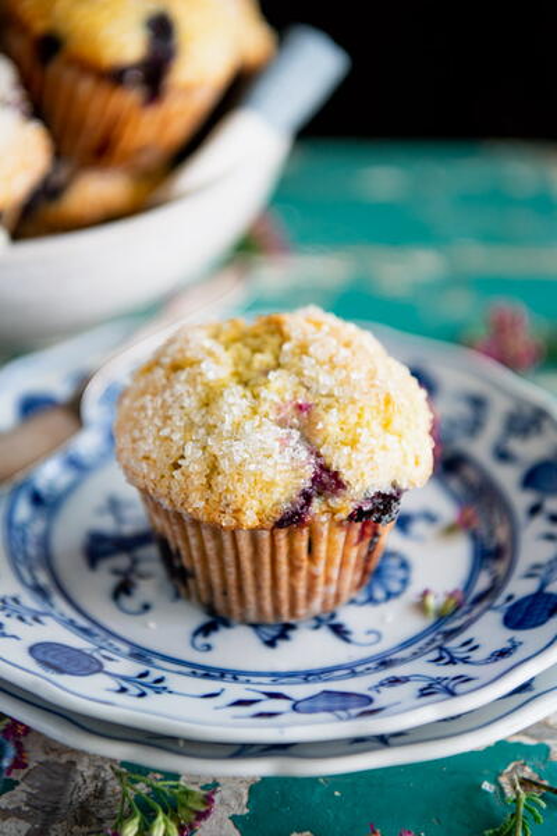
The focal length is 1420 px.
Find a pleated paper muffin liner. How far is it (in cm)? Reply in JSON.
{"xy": [268, 563], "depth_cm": 35.7}
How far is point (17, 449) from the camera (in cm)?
40.3
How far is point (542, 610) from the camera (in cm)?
34.5
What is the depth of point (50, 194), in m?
0.461
